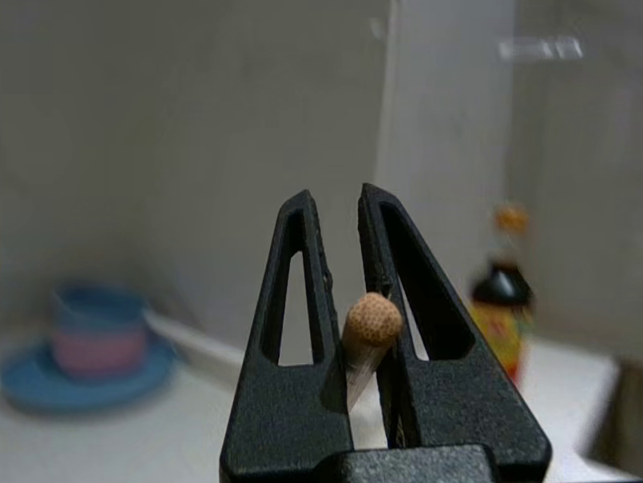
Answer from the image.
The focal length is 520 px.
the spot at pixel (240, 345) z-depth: 64.1 centimeters.
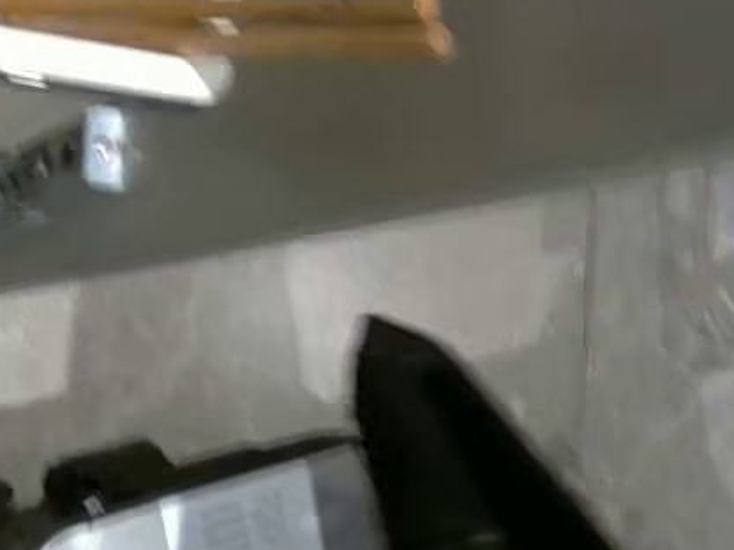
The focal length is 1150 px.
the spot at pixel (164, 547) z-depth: 66.9 centimeters.
